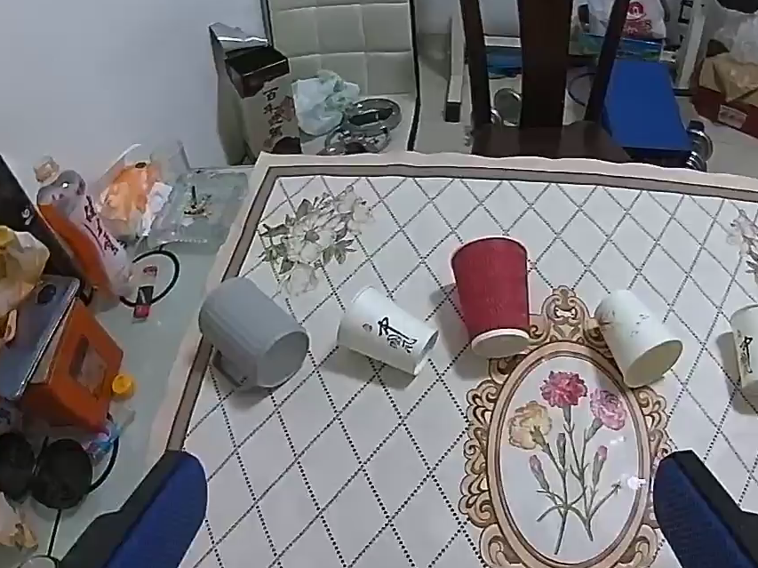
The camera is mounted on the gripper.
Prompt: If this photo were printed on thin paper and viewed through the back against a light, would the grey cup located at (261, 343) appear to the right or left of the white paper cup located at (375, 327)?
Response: right

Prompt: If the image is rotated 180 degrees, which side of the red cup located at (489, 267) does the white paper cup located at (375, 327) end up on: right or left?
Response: right

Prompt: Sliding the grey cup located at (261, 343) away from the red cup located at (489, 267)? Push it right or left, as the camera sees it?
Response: left

